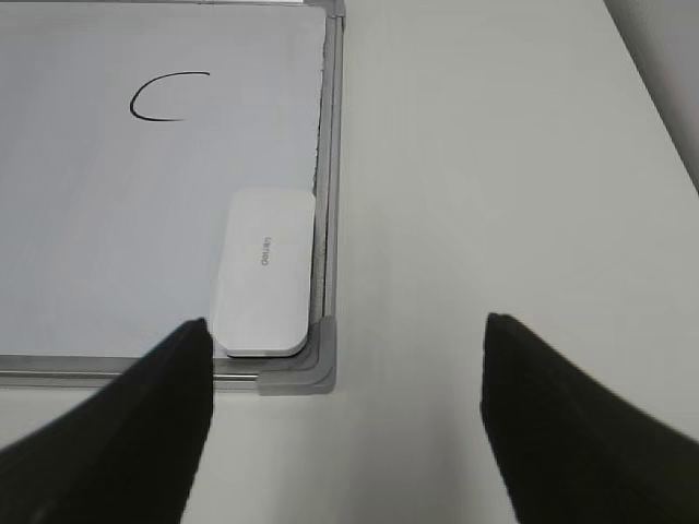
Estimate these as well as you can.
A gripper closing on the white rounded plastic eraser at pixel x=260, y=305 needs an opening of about 6.4 centimeters.
